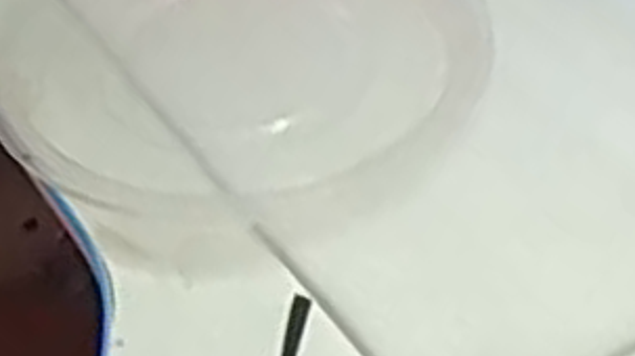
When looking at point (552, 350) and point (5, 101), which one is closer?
point (552, 350)

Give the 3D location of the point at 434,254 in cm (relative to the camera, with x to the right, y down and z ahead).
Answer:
(4.8, 3.1, 58.3)

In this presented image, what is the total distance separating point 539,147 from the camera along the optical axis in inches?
24.44

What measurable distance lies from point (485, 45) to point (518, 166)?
0.076 meters

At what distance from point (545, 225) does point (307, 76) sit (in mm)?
146

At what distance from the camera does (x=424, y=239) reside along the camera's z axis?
589 mm

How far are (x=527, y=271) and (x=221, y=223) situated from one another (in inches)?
5.15

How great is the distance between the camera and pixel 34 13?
0.698m

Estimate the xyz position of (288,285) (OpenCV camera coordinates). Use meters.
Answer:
(-0.012, 0.044, 0.584)

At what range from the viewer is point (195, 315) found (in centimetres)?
57.9

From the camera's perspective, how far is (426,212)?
60.0cm

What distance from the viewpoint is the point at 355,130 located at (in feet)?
2.118

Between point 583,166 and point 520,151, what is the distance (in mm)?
27

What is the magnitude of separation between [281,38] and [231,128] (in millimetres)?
57

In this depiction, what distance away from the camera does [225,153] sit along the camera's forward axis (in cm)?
64.3

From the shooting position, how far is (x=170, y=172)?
2.106 feet

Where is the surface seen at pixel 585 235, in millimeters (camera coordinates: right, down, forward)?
(110, 24, 588)

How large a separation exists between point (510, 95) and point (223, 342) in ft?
0.578

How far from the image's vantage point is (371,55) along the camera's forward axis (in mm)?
675

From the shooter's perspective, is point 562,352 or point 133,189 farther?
point 133,189
